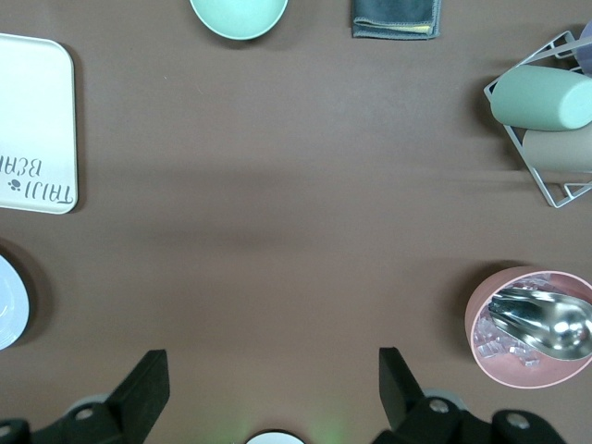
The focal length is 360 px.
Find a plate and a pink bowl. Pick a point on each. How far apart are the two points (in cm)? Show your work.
Plate: pixel (38, 122), depth ≈ 55.8 cm
Pink bowl: pixel (504, 369), depth ≈ 58.1 cm
Difference across the image ≈ 84.7 cm
Depth difference = 58.1 − 55.8 = 2.3 cm
Total distance = √(difference across the image² + depth difference²) = √(84.7² + 2.3²) = 84.7 cm
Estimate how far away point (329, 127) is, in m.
0.552
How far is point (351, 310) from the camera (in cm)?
62.7
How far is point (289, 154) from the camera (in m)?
0.564
